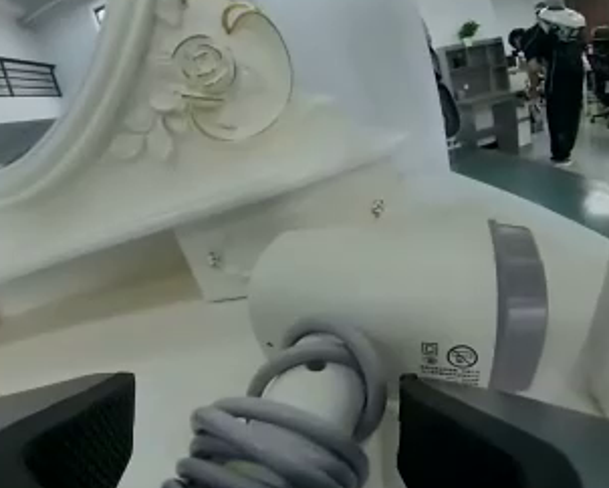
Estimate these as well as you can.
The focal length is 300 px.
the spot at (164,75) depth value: 24.9 centimetres
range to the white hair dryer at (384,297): 8.6 centimetres
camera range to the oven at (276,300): not in this picture
